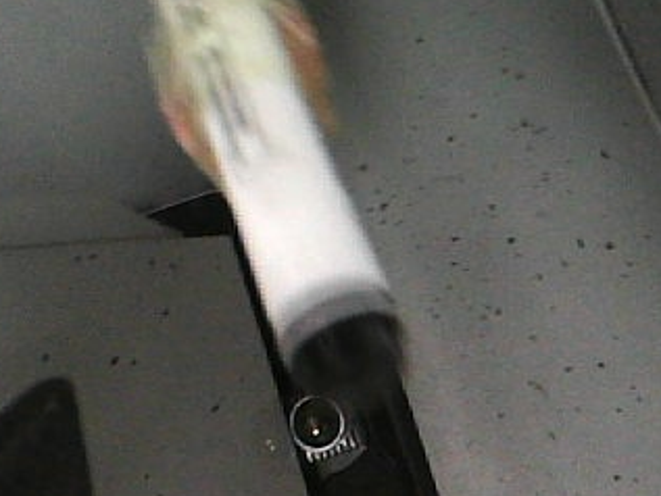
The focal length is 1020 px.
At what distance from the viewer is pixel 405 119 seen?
1126 millimetres

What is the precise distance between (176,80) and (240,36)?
0.048 ft

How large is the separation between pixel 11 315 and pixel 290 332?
0.56 metres

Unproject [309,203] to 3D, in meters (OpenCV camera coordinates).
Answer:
(-0.003, -0.006, 0.125)

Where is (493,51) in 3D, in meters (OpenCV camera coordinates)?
(0.181, -0.219, 1.116)

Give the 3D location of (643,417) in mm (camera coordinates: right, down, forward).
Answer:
(311, 168, 1022)

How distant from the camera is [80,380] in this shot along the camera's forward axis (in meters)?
0.67

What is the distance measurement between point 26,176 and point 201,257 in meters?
0.45

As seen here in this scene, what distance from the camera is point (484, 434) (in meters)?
1.05

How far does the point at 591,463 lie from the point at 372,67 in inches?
19.05

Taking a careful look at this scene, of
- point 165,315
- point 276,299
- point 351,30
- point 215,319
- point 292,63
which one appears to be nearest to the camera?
point 276,299

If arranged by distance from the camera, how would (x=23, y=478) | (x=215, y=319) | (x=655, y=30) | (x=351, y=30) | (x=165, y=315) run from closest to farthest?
(x=23, y=478), (x=655, y=30), (x=165, y=315), (x=215, y=319), (x=351, y=30)

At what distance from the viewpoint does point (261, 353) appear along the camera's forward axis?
2.968ft

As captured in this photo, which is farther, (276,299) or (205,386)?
(205,386)

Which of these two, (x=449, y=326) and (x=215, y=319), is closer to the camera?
(x=215, y=319)

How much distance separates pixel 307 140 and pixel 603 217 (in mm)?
971

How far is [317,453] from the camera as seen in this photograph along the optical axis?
2.943 feet

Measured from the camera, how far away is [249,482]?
80.1 cm

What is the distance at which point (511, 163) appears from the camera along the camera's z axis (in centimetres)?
109.0

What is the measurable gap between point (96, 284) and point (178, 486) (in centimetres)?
15.0

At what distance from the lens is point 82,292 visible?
0.71m

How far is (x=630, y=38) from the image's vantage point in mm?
622

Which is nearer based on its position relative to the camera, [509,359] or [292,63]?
[292,63]
